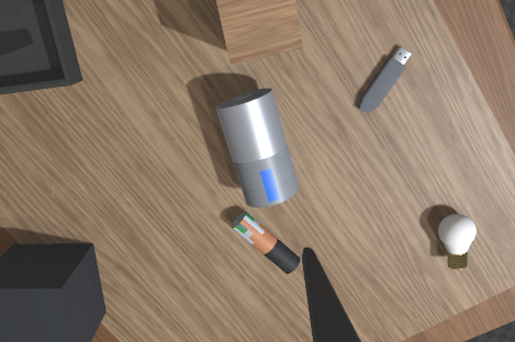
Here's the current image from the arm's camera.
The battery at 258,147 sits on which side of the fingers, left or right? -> right
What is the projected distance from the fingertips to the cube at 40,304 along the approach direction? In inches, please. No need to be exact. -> 3 in
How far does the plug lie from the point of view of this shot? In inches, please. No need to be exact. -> 10 in
